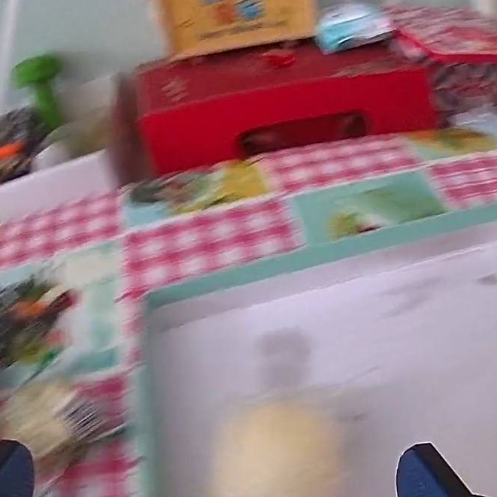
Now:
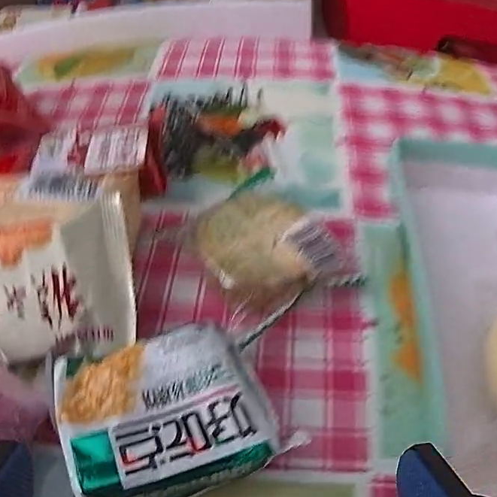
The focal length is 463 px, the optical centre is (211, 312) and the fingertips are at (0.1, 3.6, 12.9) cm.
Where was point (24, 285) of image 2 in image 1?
out of view
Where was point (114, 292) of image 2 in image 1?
out of view
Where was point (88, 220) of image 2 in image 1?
out of view
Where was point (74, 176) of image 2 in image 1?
out of view
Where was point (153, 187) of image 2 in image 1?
out of view
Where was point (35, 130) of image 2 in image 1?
out of view
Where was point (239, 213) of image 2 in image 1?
[27, 399]
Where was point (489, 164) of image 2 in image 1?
[243, 279]
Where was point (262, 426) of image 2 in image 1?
out of view
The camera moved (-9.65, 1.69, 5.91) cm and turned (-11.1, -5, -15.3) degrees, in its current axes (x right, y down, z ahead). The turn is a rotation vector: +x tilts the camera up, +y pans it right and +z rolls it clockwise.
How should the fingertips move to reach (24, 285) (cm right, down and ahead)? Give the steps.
Match in image 1: out of view, so can't triangulate
Depth ≈ 16.7 cm
Right of the camera ≈ -7.2 cm
Down from the camera ≈ -1.0 cm
From the fingertips = (right, down, depth) - fingertips = (-7.2, -1.0, 16.7) - (0.1, 3.6, 12.9) = (-7.3, -4.6, 3.8) cm
Is that point where the fingertips would close? no
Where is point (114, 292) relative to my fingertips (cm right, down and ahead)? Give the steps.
Match in image 1: out of view, so can't triangulate
Depth ≈ 17.0 cm
Right of the camera = (x - centre x) * depth / focal length = (114 - 211) * 17.0 / 463 = -3.6 cm
Down from the camera = (y - centre y) * depth / focal length = (292 - 312) * 17.0 / 463 = -0.7 cm
From the fingertips = (right, down, depth) - fingertips = (-3.6, -0.7, 17.0) - (0.1, 3.6, 12.9) = (-3.7, -4.3, 4.1) cm
Is that point where the fingertips would close? no
